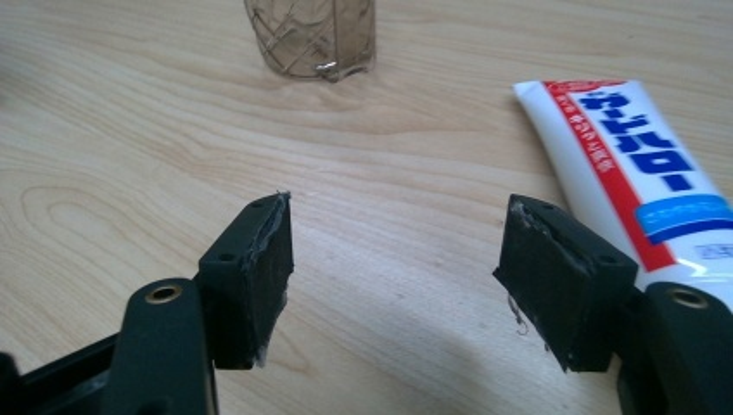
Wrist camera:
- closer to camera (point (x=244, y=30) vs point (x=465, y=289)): point (x=465, y=289)
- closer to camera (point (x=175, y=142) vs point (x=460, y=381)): point (x=460, y=381)
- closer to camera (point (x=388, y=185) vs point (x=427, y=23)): point (x=388, y=185)
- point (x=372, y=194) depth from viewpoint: 16.9 cm
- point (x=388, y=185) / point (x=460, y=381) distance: 8.6 cm
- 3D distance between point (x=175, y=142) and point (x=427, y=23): 17.9 cm
